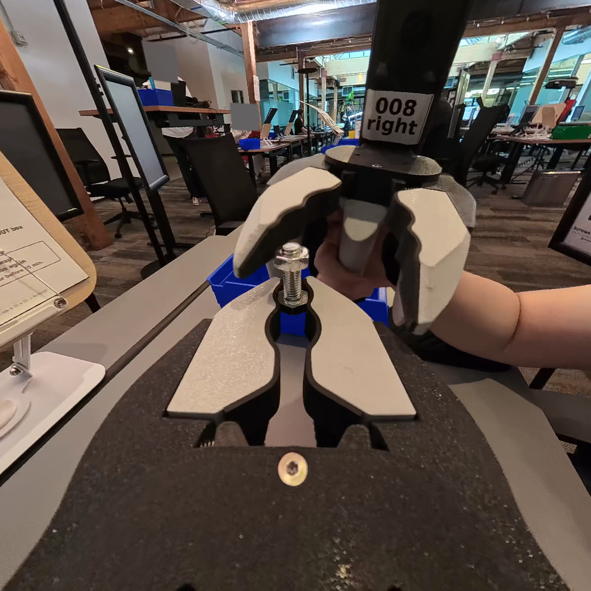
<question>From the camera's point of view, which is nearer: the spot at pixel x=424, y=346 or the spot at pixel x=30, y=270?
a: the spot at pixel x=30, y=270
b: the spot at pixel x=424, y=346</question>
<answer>a</answer>
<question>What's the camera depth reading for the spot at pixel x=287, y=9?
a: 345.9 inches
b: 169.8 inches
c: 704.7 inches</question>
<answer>b</answer>
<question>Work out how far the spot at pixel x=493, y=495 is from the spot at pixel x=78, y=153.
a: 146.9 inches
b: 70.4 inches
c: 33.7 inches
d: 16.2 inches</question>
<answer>a</answer>
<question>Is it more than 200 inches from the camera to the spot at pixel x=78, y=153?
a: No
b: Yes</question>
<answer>a</answer>
